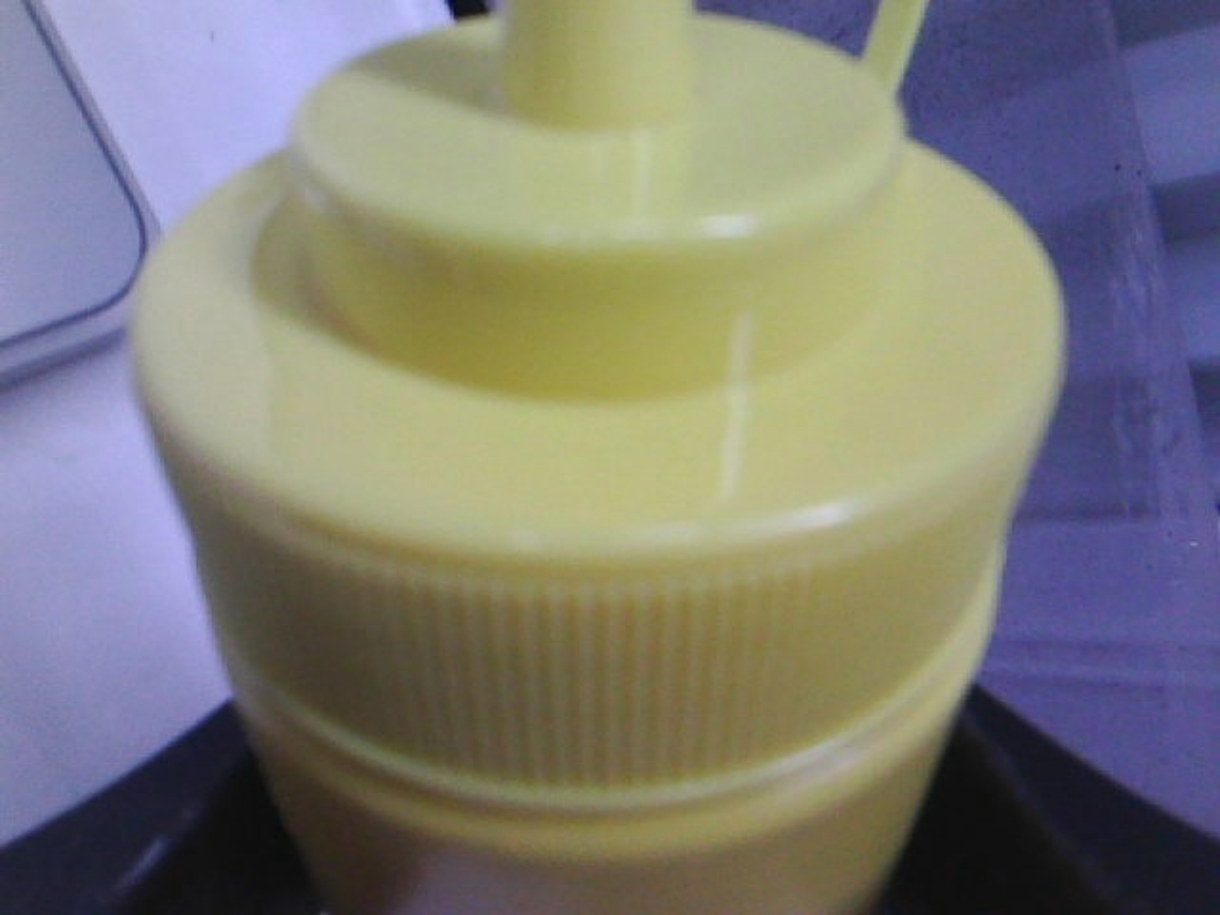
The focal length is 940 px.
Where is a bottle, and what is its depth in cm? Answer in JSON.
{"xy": [599, 391], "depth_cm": 5.5}
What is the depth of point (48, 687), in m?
0.222
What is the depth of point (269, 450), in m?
0.051
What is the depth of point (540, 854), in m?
0.062
